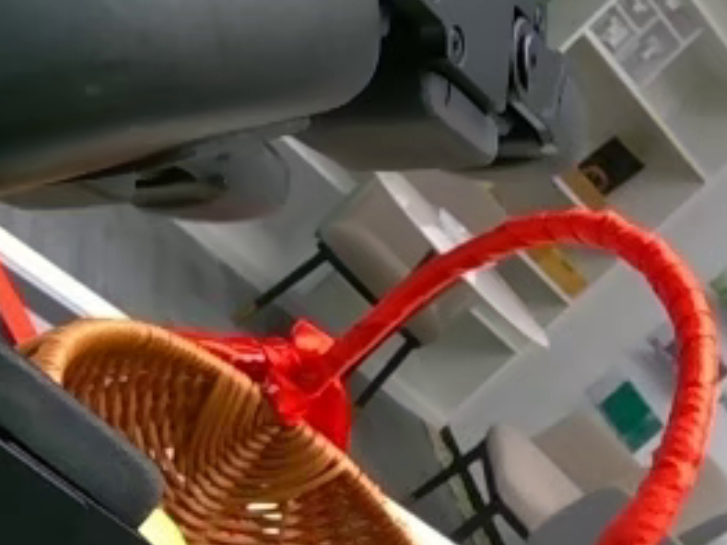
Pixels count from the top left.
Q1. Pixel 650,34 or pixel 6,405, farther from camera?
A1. pixel 650,34

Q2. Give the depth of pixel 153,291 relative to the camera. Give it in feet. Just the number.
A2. 10.3

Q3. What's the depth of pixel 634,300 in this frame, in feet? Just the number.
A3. 13.0

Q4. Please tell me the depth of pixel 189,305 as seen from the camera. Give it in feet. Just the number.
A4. 10.8

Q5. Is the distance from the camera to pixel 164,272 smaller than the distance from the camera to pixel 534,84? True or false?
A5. False

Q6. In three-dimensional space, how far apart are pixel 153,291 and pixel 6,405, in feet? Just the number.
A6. 10.2

